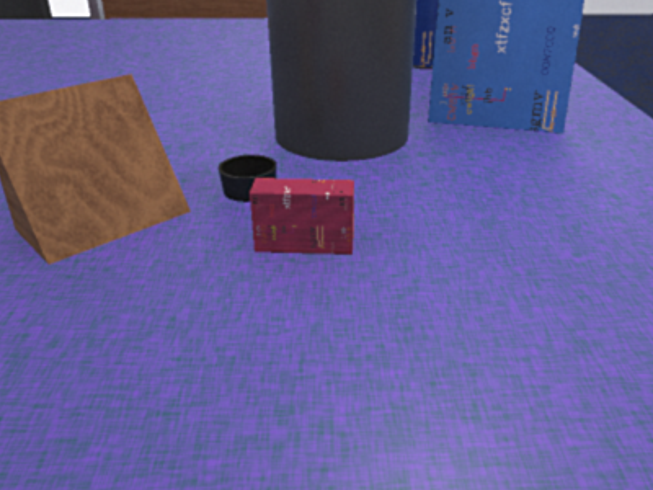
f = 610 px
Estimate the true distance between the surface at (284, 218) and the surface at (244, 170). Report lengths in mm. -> 130
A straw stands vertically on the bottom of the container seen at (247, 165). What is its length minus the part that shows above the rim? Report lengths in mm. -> 19
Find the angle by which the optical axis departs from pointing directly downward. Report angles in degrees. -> 58
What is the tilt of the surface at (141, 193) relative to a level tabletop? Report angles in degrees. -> 56
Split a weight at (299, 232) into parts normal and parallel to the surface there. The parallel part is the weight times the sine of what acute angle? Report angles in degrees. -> 90
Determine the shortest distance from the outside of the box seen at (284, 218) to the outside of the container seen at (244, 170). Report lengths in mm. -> 54
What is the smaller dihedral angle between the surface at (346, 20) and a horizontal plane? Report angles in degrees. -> 90
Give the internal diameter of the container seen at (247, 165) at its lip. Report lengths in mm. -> 44
